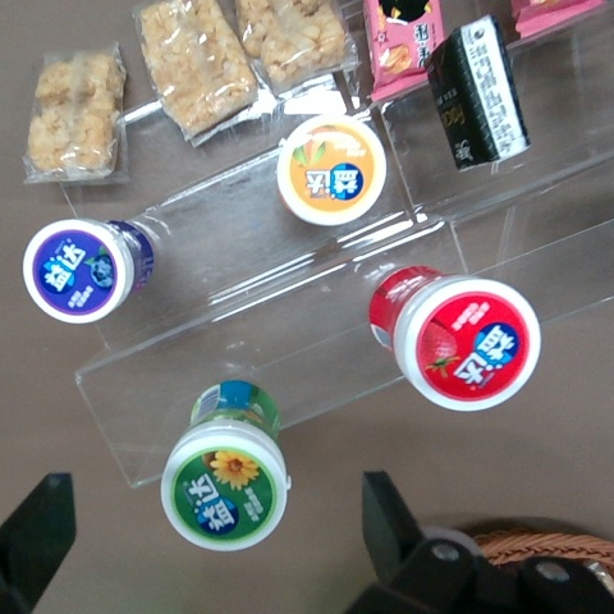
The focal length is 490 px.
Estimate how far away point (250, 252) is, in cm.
42.3
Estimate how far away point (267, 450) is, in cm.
21.1
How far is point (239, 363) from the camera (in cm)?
29.0
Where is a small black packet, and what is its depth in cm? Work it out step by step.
Location: (468, 67)
Endpoints: (457, 29), (493, 161)
Size in the image = √((493 - 457)² + (161 - 29)²) = 137 px
Real size ≈ 7.3 cm
Depth = focal length · real size / size in the image = 490 · 7.3 / 137 = 26.1 cm
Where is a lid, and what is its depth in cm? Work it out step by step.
Location: (331, 166)
Endpoints: (331, 115), (331, 224)
Size in the image = 224 - 115 = 109 px
Real size ≈ 5.3 cm
Depth = focal length · real size / size in the image = 490 · 5.3 / 109 = 23.8 cm
